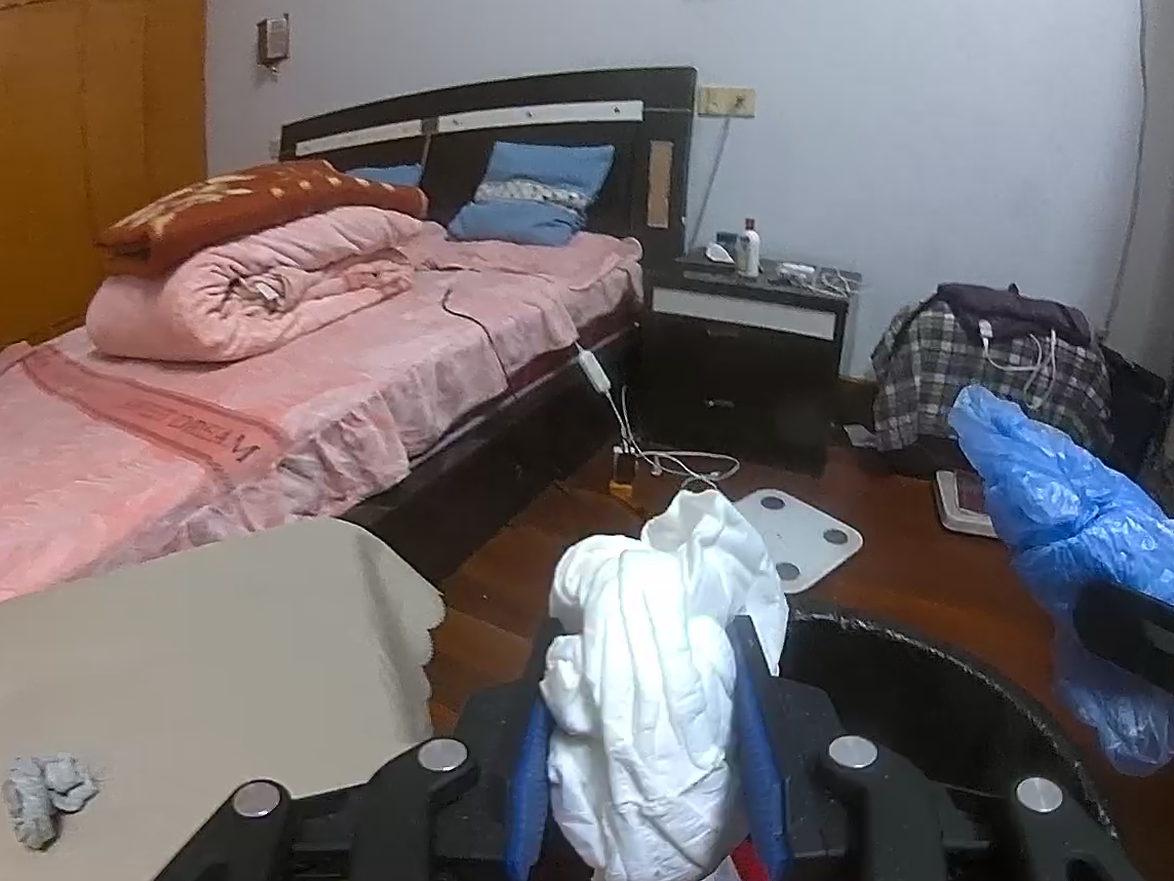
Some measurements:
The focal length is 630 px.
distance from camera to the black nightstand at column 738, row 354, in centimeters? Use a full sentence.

Along the camera's viewing axis, the black nightstand at column 738, row 354 is 148.9 centimeters out.

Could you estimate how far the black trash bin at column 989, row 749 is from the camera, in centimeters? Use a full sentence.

The black trash bin at column 989, row 749 has a depth from the camera of 31.4 centimeters.

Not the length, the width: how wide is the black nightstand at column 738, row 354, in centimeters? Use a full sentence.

The width of the black nightstand at column 738, row 354 is 48.9 centimeters.

